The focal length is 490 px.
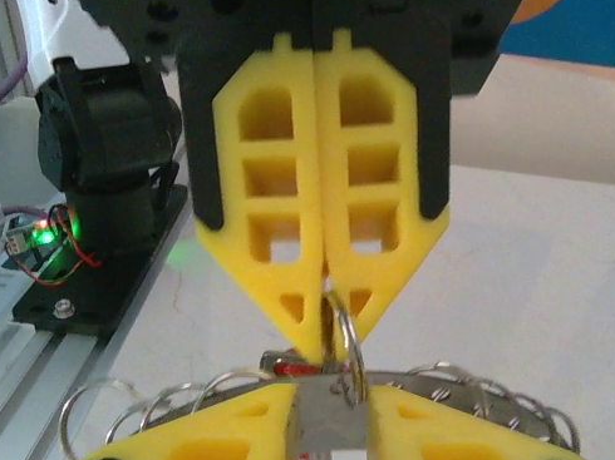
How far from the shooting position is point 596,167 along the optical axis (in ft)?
2.229

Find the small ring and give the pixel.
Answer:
(352, 345)

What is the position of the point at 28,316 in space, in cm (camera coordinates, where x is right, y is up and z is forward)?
(-18.7, -5.8, 33.6)

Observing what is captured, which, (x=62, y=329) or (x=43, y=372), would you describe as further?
(x=62, y=329)

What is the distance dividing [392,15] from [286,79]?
0.074ft

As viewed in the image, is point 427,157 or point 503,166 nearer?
point 427,157

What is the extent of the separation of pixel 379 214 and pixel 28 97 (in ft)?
2.369

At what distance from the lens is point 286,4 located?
0.095 metres

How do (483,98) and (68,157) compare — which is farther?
(483,98)

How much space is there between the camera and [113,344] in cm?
33.4

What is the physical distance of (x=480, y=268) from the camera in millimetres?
439

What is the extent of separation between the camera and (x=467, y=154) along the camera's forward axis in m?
0.682

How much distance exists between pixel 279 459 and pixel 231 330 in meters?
0.292

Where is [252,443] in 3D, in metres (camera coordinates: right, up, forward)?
(-0.008, -0.030, 0.070)

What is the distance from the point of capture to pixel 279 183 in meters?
0.102

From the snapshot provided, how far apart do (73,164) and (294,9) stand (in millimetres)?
282

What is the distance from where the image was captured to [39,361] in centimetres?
31.7

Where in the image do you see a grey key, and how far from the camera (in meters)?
[331,421], 0.099 meters

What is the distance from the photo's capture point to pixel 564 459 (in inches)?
2.51
